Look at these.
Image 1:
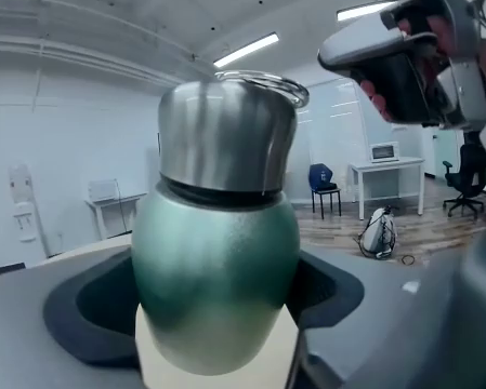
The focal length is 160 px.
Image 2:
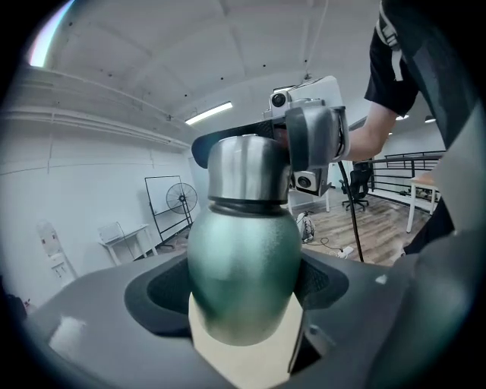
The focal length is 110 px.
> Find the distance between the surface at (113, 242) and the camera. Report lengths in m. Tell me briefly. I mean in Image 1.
About 0.55 m.
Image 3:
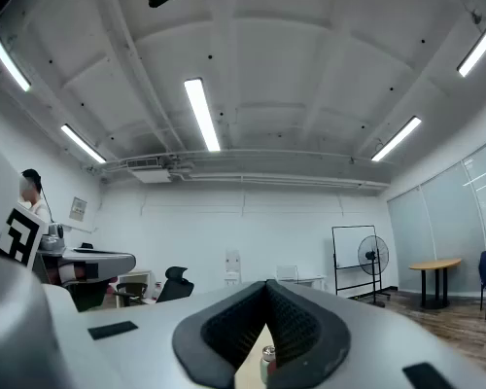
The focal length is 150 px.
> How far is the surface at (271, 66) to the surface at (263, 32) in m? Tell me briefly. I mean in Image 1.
About 0.79 m.
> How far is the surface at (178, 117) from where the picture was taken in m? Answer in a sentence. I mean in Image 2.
It's about 2.92 m away.
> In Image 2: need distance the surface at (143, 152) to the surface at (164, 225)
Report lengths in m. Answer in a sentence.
They're about 1.98 m apart.
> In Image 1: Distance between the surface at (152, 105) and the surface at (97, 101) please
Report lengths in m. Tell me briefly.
~1.06 m
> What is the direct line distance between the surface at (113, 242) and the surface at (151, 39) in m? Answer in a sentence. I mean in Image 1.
I'd say 3.26 m.
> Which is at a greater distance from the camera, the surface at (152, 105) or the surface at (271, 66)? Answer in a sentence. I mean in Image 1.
It's the surface at (271, 66).
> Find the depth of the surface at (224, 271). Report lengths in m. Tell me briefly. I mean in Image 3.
Estimated at 2.69 m.
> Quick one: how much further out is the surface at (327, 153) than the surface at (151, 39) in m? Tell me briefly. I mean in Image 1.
Around 1.35 m, I think.
